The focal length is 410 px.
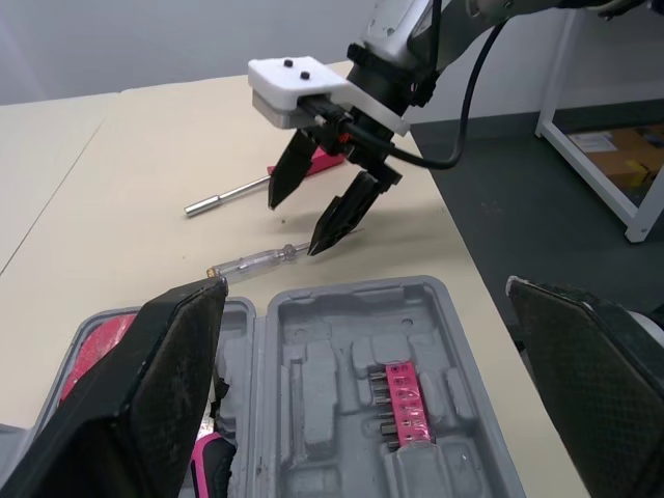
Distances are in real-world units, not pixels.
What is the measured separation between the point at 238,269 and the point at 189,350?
0.246 m

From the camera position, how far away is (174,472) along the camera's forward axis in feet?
0.225

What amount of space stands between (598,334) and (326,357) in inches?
7.32

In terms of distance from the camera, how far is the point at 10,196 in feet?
1.400

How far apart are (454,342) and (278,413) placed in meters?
0.108

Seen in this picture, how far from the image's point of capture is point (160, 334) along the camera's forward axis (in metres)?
0.067

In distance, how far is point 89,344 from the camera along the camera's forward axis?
0.835ft

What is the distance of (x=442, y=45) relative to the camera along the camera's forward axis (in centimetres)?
25.8

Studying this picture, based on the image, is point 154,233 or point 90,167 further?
point 90,167

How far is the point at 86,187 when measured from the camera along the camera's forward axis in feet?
1.399

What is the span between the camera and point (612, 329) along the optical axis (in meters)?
0.068

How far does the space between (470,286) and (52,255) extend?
0.349 metres

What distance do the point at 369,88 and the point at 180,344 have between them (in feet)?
0.784

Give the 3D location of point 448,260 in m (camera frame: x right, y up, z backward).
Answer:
(0.087, -0.007, -0.312)

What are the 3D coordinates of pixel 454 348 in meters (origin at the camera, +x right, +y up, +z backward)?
(0.070, -0.056, -0.237)

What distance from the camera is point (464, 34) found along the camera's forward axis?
0.833 feet

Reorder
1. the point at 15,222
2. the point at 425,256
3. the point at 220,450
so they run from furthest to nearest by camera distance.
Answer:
the point at 15,222, the point at 425,256, the point at 220,450

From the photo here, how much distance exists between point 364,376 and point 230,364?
0.081 meters

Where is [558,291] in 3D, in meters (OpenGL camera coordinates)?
(0.046, -0.008, -0.084)

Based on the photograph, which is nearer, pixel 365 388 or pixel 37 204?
pixel 365 388

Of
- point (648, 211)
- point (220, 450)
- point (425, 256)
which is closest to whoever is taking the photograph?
point (220, 450)

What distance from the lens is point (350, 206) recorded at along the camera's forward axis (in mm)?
289

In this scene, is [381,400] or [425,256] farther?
[425,256]
